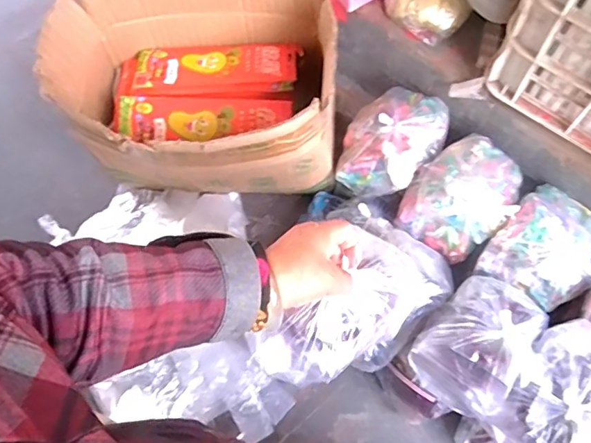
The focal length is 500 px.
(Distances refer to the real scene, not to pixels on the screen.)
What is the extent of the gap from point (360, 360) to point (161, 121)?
1.437 feet

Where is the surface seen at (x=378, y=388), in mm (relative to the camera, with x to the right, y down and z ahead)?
(123, 248, 737)

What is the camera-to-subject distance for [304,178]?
75.5 cm

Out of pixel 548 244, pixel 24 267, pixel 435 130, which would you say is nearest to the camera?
pixel 24 267

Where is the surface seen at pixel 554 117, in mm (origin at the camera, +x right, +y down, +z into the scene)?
(347, -139, 649)

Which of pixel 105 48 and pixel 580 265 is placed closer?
pixel 580 265

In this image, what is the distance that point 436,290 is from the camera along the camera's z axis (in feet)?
2.09

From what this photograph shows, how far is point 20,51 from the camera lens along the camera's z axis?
1.00 metres

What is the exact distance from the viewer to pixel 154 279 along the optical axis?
0.36 m

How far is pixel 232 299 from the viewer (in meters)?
0.38

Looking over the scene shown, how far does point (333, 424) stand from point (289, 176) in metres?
0.37

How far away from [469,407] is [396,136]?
376 millimetres

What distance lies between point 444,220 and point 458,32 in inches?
11.35

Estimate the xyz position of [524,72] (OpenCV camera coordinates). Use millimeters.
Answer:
(290, -189, 615)

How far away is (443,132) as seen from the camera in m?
0.74

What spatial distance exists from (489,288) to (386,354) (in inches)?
6.22

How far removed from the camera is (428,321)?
0.65m

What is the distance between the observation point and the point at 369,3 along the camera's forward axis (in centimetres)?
76.1

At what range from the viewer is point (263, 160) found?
669 millimetres

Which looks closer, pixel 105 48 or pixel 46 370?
pixel 46 370

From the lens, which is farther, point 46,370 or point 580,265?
point 580,265

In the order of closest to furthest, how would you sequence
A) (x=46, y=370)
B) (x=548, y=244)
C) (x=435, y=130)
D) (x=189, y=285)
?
(x=46, y=370) < (x=189, y=285) < (x=548, y=244) < (x=435, y=130)

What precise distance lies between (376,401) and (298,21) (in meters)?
0.59
